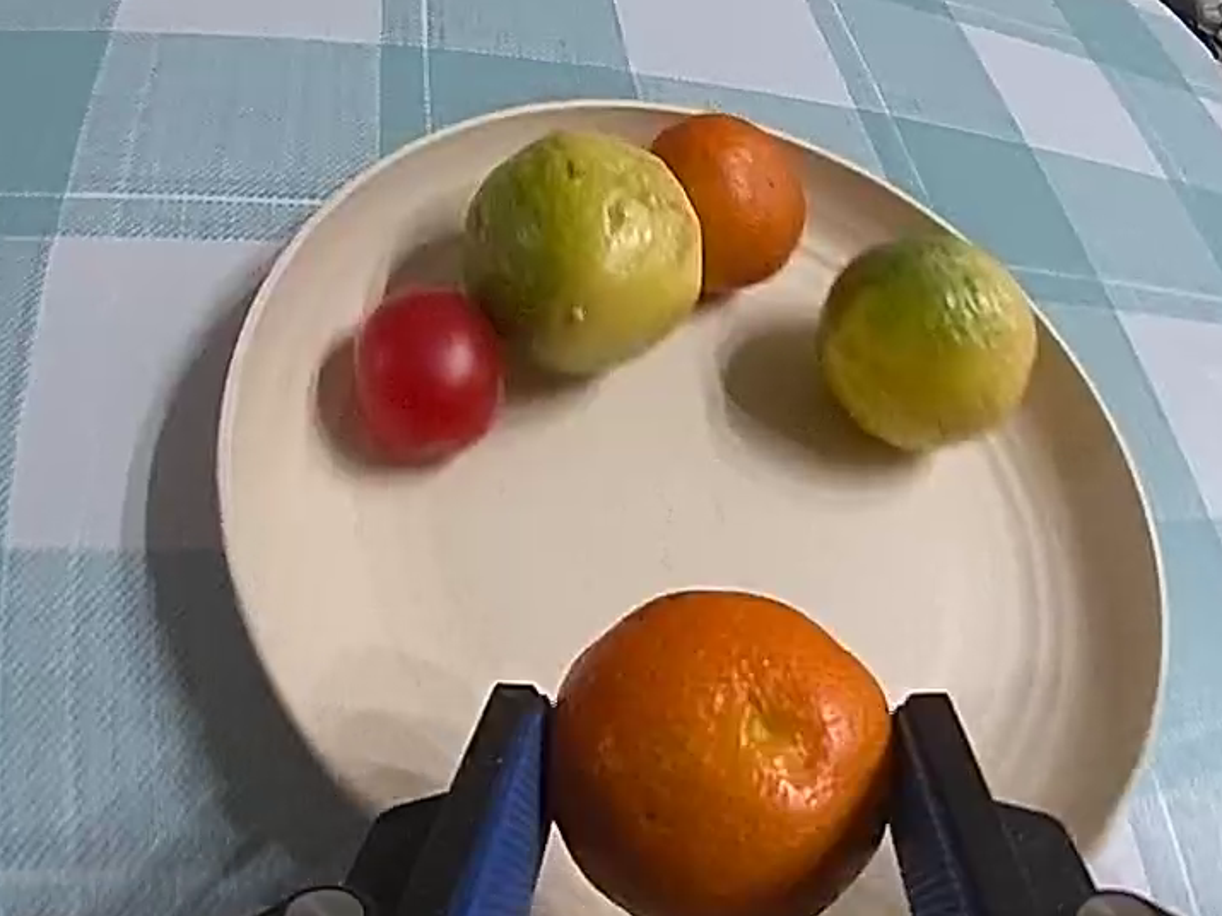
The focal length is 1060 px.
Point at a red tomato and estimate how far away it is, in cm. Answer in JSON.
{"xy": [421, 358], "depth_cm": 18.1}
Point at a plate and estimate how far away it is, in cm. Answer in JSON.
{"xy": [990, 573], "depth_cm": 23.7}
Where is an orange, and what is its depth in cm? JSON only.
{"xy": [715, 735], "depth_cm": 10.3}
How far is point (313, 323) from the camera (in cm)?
18.9
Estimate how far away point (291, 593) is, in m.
0.16
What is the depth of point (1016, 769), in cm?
20.7
